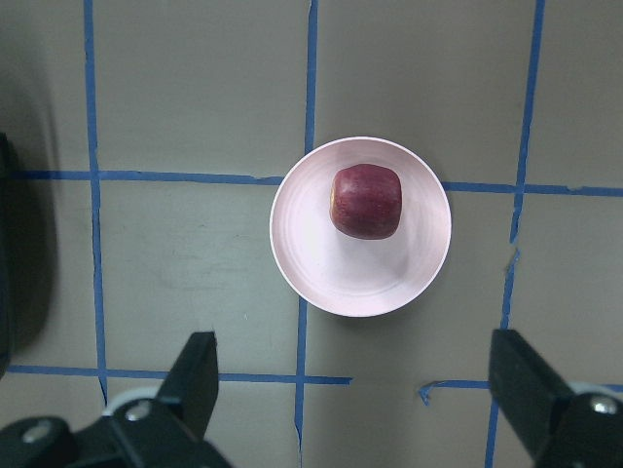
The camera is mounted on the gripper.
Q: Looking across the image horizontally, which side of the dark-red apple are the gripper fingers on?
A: Left
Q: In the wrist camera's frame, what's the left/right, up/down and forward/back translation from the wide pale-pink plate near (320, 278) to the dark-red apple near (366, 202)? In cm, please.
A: 4.3 cm right, 8.1 cm up, 8.8 cm back
